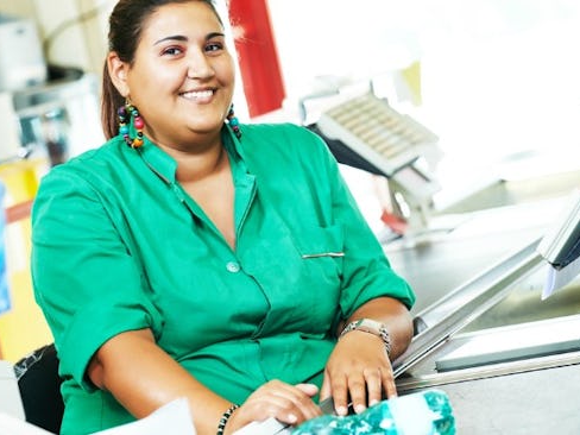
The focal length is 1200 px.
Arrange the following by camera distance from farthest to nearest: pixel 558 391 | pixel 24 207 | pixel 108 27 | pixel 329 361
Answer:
pixel 24 207 > pixel 108 27 > pixel 329 361 > pixel 558 391

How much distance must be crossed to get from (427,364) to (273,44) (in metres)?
3.34

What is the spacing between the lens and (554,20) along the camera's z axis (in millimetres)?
5263

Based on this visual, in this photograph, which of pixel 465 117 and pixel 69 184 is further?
pixel 465 117

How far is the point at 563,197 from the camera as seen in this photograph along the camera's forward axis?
2.44 metres

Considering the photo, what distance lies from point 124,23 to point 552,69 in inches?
123

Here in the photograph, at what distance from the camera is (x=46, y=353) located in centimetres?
169

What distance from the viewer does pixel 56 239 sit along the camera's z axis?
58.8 inches

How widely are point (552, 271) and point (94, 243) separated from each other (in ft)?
2.00

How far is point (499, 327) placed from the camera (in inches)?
62.2

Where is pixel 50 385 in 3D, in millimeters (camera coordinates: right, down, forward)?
(-335, 235, 1677)

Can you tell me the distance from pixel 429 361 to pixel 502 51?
12.1ft

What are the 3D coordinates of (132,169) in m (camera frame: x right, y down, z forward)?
(-0.21, -0.06, 1.60)

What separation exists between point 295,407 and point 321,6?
466cm

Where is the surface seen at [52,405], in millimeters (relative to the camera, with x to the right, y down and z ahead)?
(-333, 264, 1682)

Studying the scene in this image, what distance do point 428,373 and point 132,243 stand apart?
0.42 metres

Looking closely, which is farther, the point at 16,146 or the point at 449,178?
the point at 16,146

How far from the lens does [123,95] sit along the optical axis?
170 centimetres

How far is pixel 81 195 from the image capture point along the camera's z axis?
1.53m

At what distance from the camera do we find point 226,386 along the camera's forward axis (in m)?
1.53

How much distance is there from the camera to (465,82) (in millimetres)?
4475

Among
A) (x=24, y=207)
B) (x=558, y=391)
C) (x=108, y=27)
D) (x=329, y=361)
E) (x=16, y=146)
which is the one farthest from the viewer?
(x=16, y=146)
